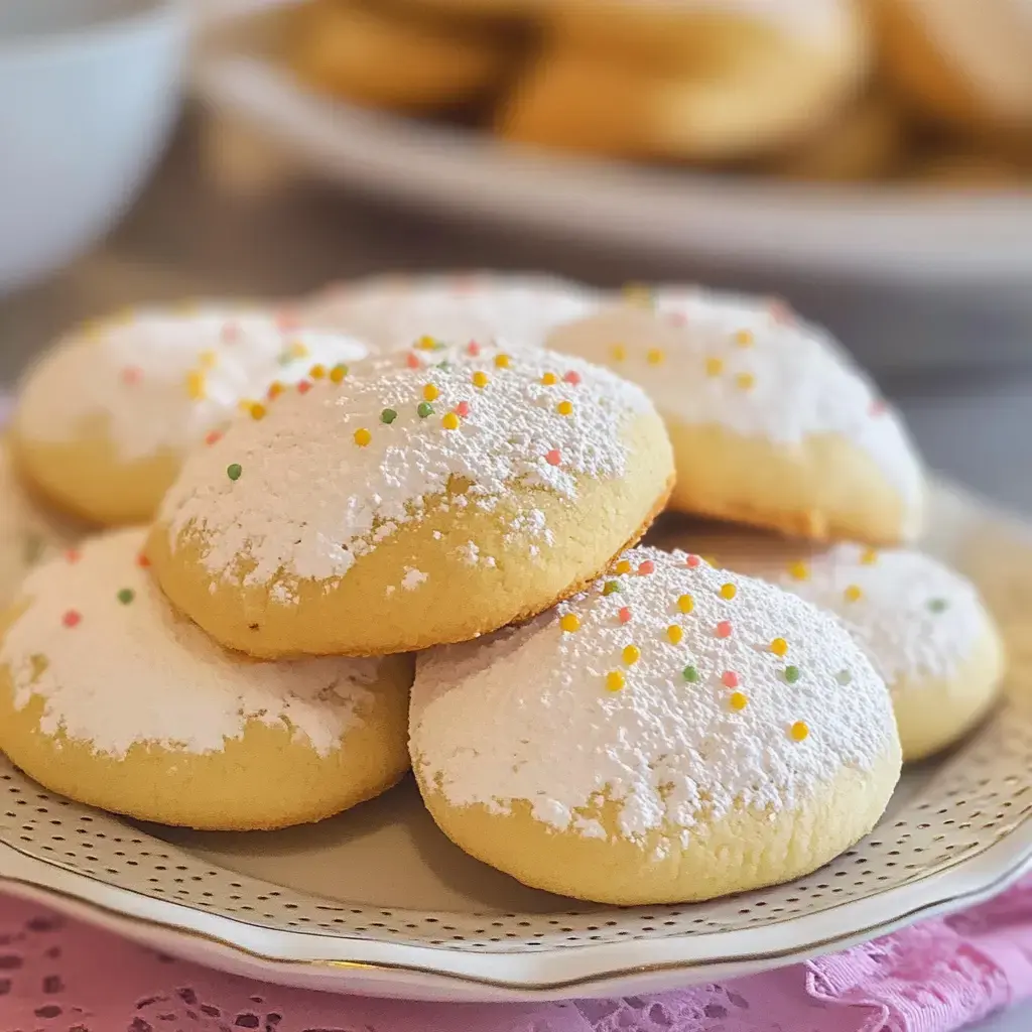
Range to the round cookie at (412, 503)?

189 mm

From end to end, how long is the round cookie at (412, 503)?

54 mm

